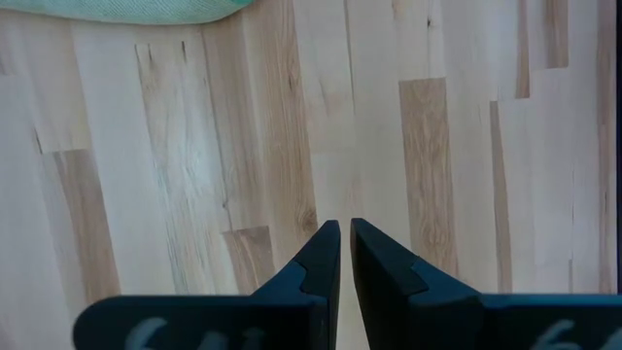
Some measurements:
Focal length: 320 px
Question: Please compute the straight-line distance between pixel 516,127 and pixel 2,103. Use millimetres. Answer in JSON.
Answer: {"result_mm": 441}

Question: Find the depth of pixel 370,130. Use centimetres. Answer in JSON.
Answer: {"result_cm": 28.4}

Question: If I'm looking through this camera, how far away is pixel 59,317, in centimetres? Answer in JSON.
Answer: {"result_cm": 26.0}

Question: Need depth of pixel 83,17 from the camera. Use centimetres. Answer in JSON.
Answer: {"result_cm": 24.2}

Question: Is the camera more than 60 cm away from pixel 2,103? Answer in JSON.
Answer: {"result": false}

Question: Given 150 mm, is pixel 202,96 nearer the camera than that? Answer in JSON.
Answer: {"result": false}

